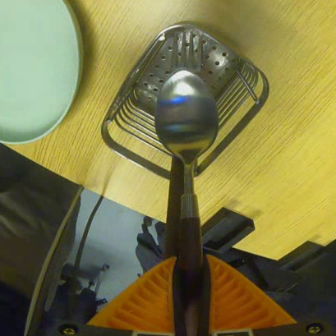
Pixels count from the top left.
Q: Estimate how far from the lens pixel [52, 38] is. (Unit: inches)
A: Its depth is about 8.8 inches.
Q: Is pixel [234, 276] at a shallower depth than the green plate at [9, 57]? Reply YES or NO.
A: YES
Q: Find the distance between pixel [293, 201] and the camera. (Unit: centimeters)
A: 32.4 centimeters from the camera.
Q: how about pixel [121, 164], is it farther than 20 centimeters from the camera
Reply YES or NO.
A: YES
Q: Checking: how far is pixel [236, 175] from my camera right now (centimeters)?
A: 30.9 centimeters or so.
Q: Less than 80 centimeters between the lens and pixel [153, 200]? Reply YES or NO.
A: YES
